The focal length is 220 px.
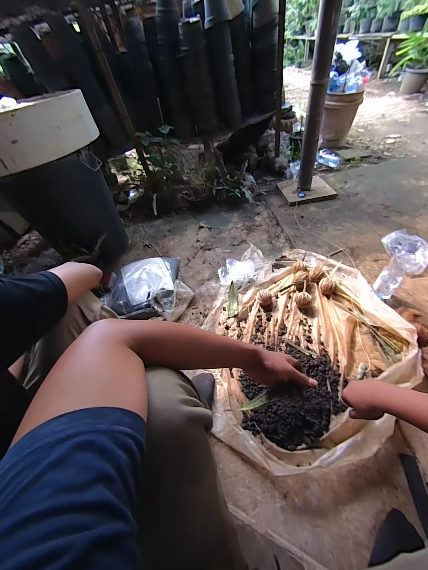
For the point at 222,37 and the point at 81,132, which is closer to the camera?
the point at 81,132

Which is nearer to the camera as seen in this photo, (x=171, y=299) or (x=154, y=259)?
(x=171, y=299)

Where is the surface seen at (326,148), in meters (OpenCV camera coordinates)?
(0.968, -1.170, 1.861)

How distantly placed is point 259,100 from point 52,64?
1.32 metres

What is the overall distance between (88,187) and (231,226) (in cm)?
76.3

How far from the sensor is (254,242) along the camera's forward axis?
1200 mm

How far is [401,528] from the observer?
18.22 inches

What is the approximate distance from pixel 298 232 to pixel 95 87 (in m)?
1.57

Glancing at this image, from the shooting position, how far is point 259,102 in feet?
5.21

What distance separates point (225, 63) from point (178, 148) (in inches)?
20.76

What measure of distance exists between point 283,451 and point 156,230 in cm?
127.7

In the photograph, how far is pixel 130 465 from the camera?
166mm

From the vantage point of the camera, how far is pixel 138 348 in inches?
11.07

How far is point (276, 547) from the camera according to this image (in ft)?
1.43

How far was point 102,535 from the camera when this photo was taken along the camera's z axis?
0.405ft

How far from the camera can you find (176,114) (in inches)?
59.02

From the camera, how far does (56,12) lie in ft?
3.90

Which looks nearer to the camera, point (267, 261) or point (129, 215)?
point (267, 261)

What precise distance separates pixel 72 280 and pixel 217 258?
31.15 inches

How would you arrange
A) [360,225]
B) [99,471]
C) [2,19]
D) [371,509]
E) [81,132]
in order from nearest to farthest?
[99,471] → [371,509] → [81,132] → [360,225] → [2,19]

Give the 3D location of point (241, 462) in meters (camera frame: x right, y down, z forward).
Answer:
(0.075, 0.479, 0.585)

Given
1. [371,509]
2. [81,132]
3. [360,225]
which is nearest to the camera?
[371,509]

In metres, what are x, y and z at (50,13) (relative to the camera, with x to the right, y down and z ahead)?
(-0.886, -1.474, 1.179)
